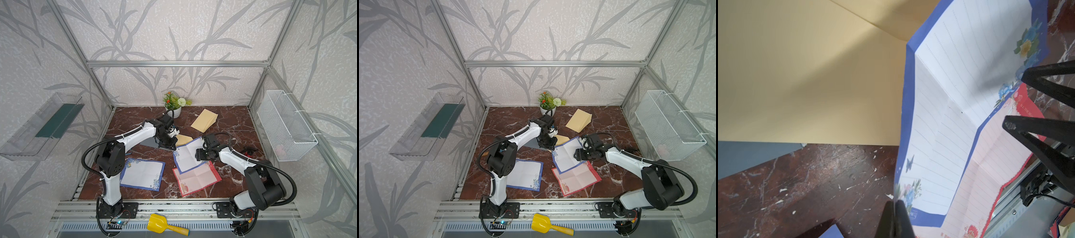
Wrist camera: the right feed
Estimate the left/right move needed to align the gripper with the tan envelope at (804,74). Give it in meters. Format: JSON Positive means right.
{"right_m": -0.066}
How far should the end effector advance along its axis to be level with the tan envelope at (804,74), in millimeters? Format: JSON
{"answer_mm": 54}
